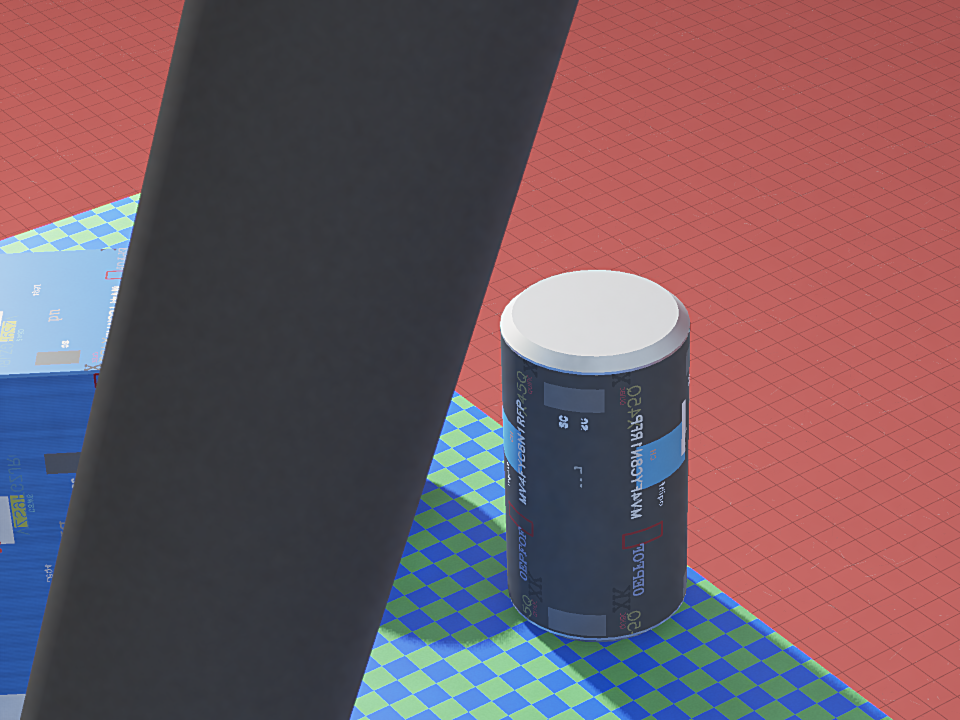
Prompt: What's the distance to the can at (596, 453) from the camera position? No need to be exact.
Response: 96 cm

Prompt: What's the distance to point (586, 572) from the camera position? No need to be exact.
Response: 99 cm

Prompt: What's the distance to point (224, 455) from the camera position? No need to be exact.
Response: 50 cm

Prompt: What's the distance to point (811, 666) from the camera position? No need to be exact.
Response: 99 cm

